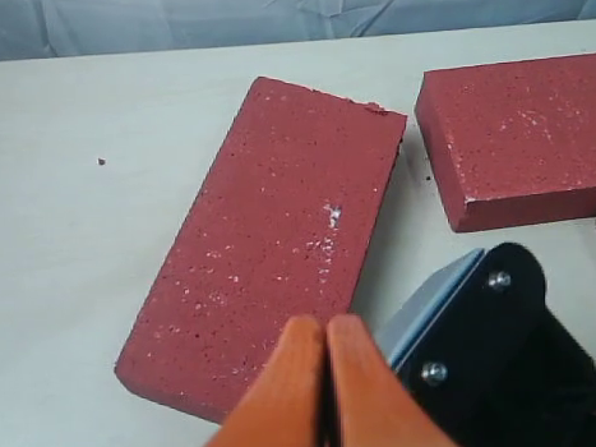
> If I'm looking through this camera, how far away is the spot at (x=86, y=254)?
About 45.2 cm.
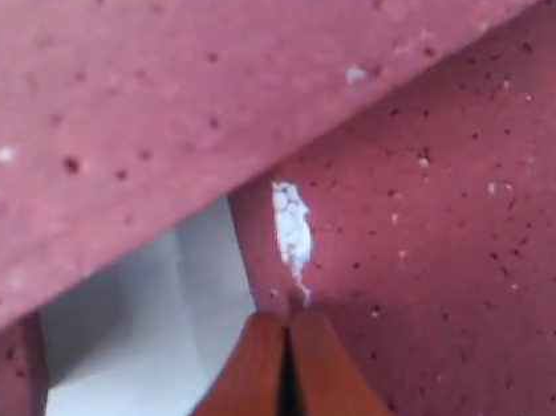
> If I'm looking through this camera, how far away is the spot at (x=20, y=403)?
About 10.8 cm.
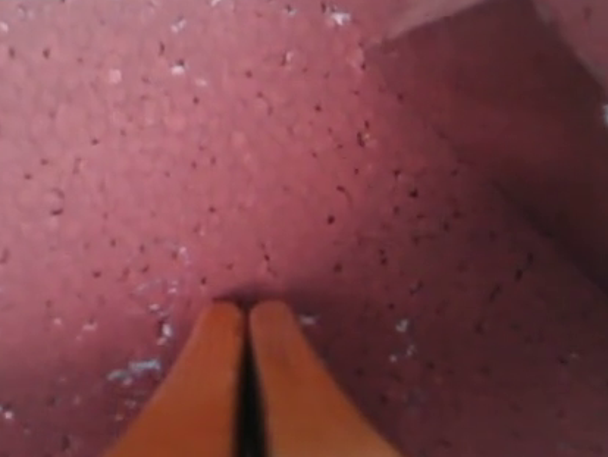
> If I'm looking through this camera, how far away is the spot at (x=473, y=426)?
About 13.0 cm.
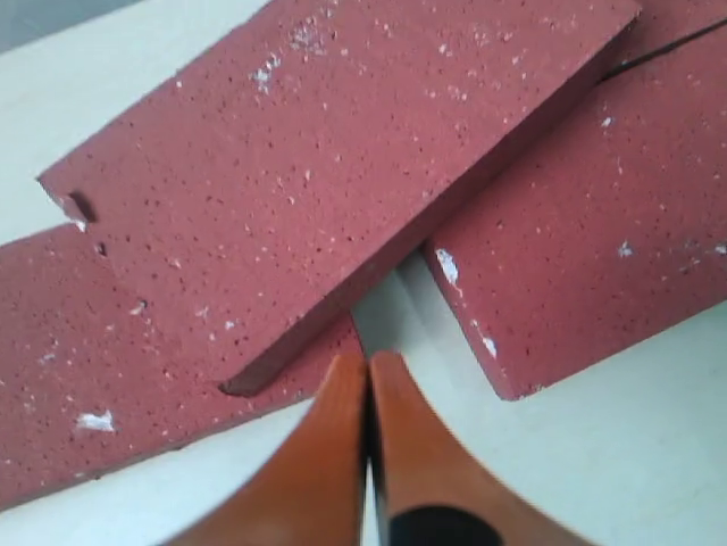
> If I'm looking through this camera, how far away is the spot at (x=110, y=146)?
About 22.6 cm.
